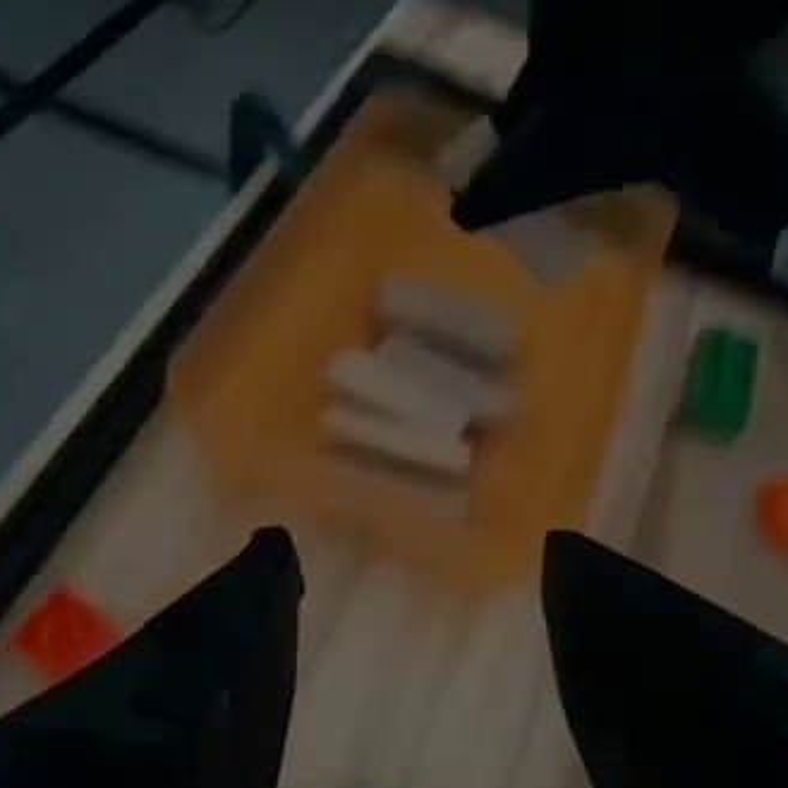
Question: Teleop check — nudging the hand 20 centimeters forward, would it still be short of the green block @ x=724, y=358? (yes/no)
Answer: Yes.

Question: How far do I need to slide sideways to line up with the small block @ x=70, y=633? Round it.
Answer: 13 centimeters left.

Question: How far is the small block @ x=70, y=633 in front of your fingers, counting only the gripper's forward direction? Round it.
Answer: 17 centimeters.

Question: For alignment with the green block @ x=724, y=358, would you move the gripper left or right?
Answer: Right.

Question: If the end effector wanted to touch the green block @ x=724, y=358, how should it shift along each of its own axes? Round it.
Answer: 19 centimeters right / 5 centimeters down / 33 centimeters forward.

